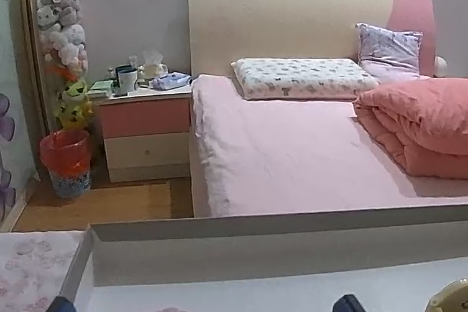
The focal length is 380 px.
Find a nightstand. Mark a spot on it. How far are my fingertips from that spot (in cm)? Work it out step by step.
Where the fingertips would meet: at (205, 303), depth ≈ 13.1 cm
Nightstand: at (146, 125), depth ≈ 178.7 cm
Forward = object depth - fingertip depth = 178.7 - 13.1 = 165.6 cm
Right of the fingertips ≈ -28.5 cm
Down from the fingertips ≈ -41.2 cm
Straight-line distance = √(forward² + right² + down²) = √(165.6² + (-28.5)² + (-41.2)²) = 173.0 cm
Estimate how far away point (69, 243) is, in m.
0.284
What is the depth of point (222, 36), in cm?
185.0
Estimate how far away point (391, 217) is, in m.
0.253
